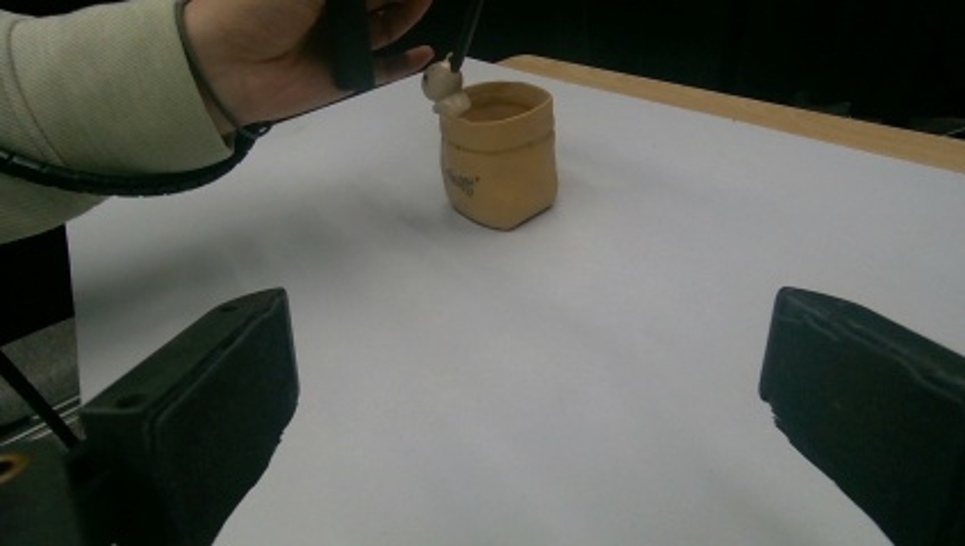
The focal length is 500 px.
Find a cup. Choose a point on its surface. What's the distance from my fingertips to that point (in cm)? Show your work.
Where the fingertips would meet: at (520, 301), depth ≈ 11.2 cm
Cup: at (497, 162), depth ≈ 30.8 cm
Forward = object depth − fingertip depth = 30.8 − 11.2 = 19.6 cm
Right of the fingertips ≈ 0.1 cm
Down from the fingertips ≈ -7.5 cm
Total distance = √(forward² + right² + down²) = √(19.6² + 0.1² + (-7.5)²) = 21.0 cm
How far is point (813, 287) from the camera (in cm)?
26.2
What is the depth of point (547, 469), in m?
0.201
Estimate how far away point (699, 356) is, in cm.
23.6
